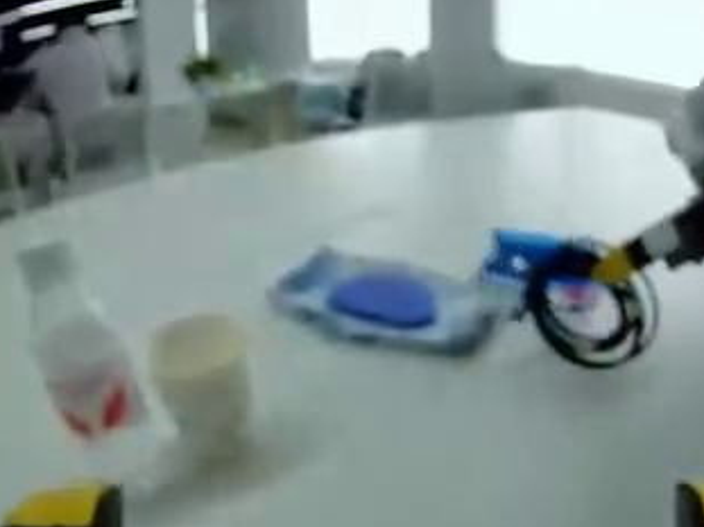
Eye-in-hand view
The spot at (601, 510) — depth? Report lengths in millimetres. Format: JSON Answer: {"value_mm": 237}
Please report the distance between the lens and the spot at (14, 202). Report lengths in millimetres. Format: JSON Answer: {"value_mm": 1975}
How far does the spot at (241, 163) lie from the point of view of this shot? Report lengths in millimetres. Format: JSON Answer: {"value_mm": 1091}
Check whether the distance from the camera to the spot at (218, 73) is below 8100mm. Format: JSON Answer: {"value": true}
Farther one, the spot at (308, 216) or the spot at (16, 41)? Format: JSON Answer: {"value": "spot at (16, 41)"}
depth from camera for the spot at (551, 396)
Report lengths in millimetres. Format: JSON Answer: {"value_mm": 339}
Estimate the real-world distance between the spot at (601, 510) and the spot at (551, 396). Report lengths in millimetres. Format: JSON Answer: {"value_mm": 112}
